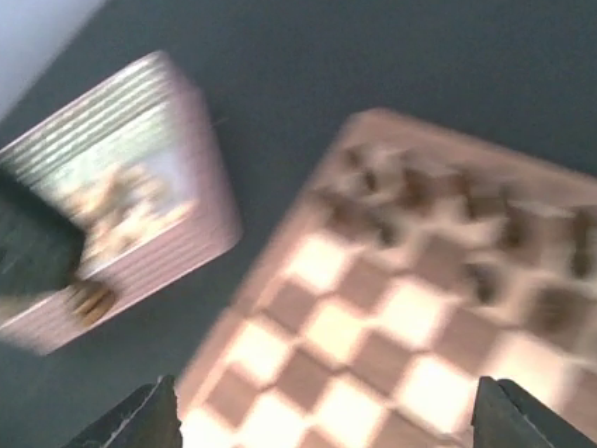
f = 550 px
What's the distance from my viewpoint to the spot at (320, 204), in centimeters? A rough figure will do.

33 centimetres, roughly.

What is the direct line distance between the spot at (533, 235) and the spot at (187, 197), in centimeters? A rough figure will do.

roughly 24 centimetres

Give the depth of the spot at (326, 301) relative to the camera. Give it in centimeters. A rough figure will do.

That's 30 centimetres.

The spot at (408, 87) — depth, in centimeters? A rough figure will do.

37 centimetres.

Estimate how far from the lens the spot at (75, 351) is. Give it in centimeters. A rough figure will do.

The depth is 39 centimetres.

